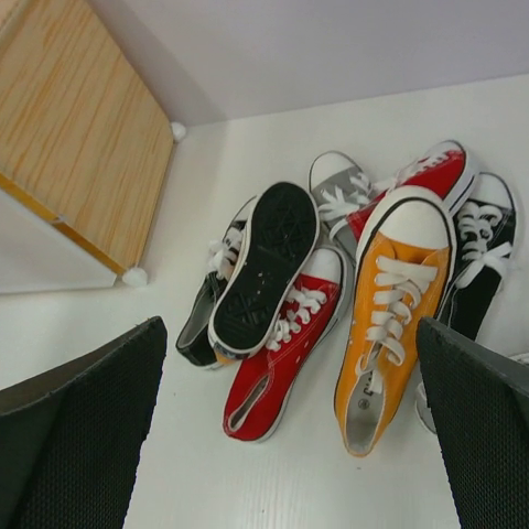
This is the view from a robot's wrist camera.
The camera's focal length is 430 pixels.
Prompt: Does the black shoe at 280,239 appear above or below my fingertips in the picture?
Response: In the picture, the black shoe at 280,239 is above the fingertips.

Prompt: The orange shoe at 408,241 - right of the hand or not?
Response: yes

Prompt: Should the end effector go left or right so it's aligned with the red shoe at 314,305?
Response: Right, I think.

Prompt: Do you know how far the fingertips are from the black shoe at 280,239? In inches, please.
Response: Roughly 14.5 inches.

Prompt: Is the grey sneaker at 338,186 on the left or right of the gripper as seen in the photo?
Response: Hmm, right.

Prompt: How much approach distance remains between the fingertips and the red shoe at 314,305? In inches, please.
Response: That'd be 7.9 inches.

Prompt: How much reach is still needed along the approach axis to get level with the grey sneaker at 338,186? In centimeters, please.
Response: About 36.4 centimeters, forward only.

